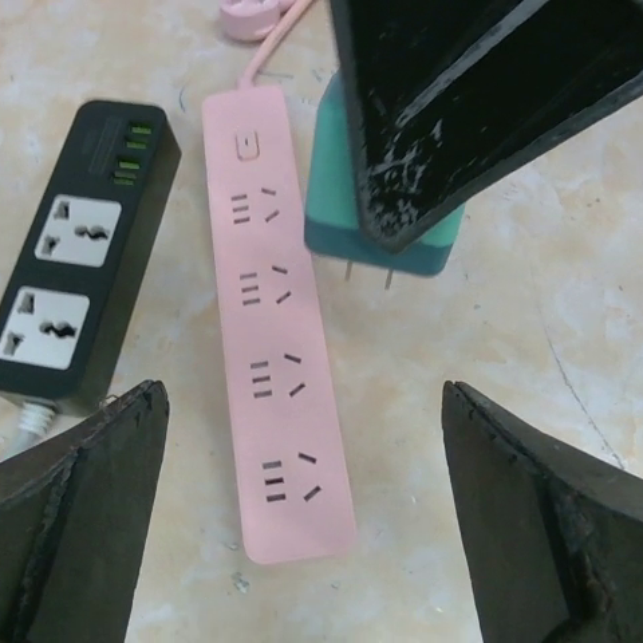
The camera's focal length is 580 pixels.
After a quarter turn clockwise, is the teal USB charger plug below or above the black power strip?
[A] below
[B] above
[A] below
If the photo were rotated 180 degrees, which side of the black power strip would the teal USB charger plug be on, right or left?
[A] left
[B] right
[A] left
Starting at the camera, which would the arm touch after the longer straight move, the black power strip or the teal USB charger plug?
[A] the black power strip
[B] the teal USB charger plug
[A] the black power strip
